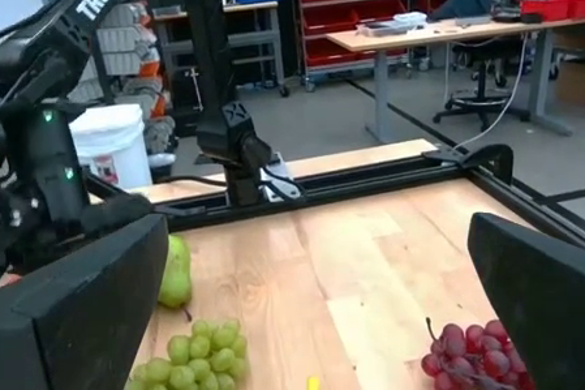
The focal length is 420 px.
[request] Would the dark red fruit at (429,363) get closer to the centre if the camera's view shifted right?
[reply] Yes.
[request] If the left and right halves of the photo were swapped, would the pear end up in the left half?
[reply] No.
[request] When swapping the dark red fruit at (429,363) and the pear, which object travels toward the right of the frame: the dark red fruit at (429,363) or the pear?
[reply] The pear.
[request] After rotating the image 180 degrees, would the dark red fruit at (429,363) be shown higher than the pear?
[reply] Yes.
